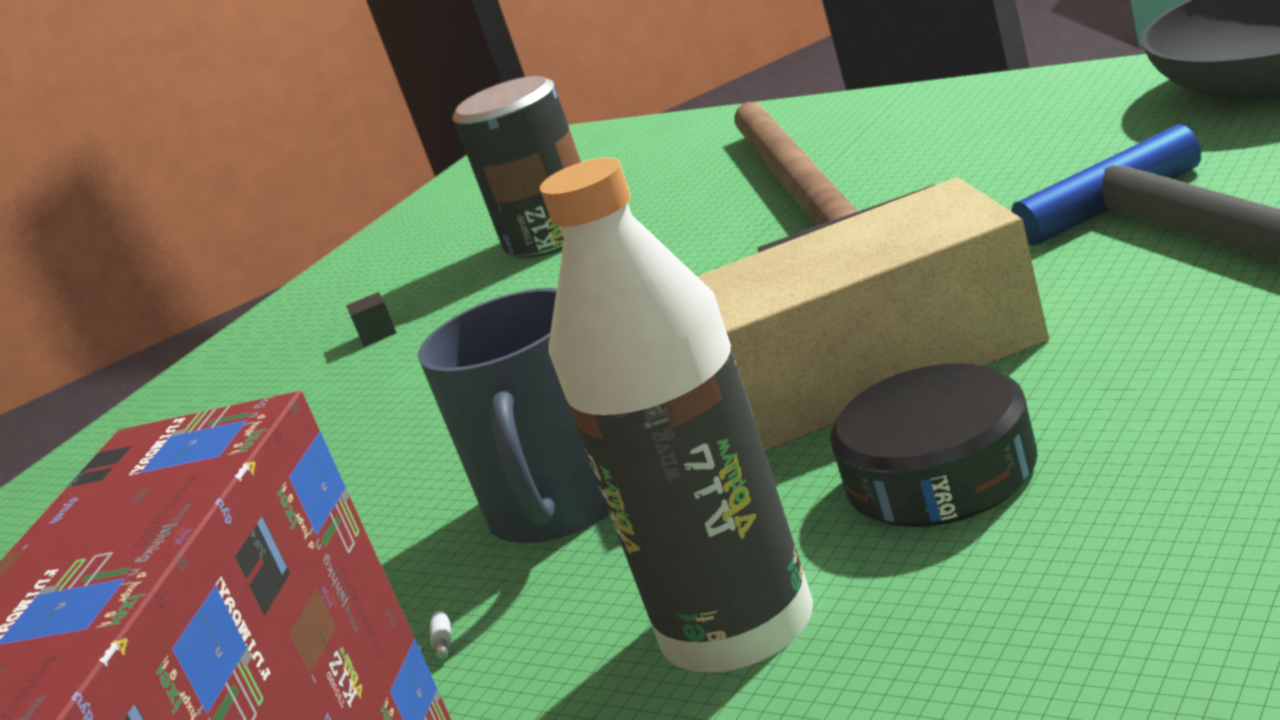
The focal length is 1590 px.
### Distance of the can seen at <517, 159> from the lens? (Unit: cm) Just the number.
107.7

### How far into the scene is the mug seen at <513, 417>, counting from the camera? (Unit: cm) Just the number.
70.3

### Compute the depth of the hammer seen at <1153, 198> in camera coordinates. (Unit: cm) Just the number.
83.4

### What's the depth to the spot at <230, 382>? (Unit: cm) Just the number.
108.2

